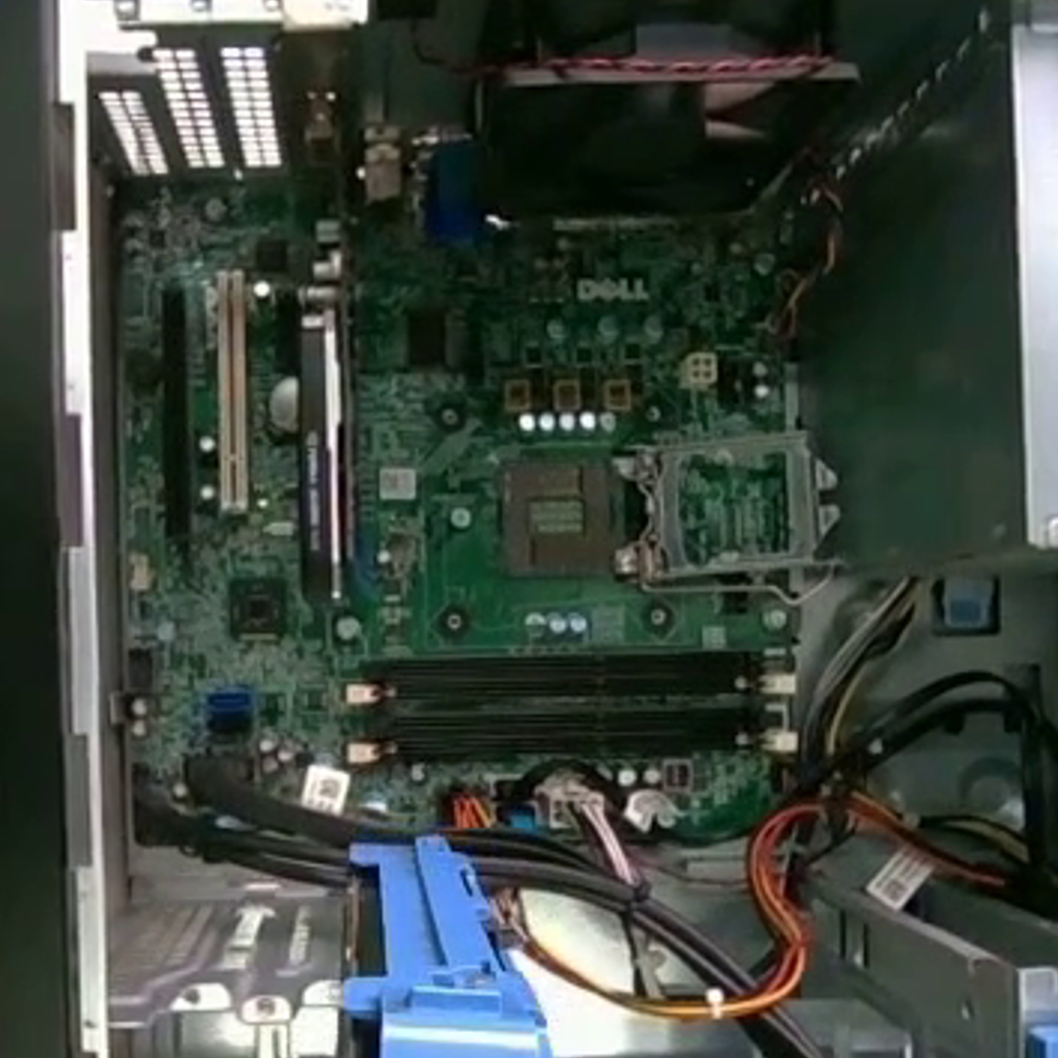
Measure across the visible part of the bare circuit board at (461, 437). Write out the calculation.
Real span ≈ 20.0 cm
Endpoints: (443, 789), (472, 242)
Apparent span = √((472 - 443)² + (789 - 242)²) = 548 px
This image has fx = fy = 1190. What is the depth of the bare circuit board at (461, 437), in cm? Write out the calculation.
Distance = focal length × real span / apparent span = 1190 × 20.0 / 548 = 43.4 cm
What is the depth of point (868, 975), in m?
0.37
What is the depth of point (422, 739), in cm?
42.6
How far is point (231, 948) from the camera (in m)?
0.35
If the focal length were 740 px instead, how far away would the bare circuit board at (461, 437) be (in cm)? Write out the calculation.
Distance = focal length × real span / apparent span = 740 × 20.0 / 548 = 27.0 cm
